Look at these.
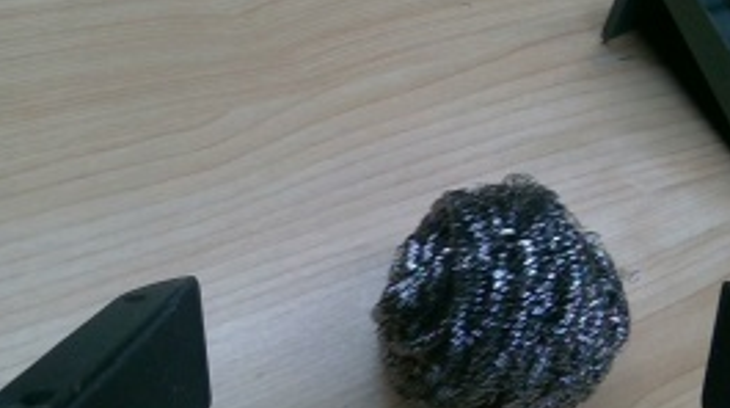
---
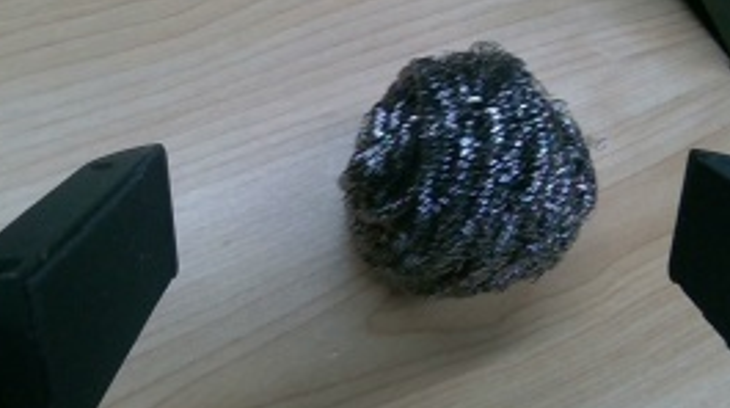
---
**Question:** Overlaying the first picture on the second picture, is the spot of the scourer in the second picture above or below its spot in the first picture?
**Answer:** above

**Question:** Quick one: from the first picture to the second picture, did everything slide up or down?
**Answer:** up

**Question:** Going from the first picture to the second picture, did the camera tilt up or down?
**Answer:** down

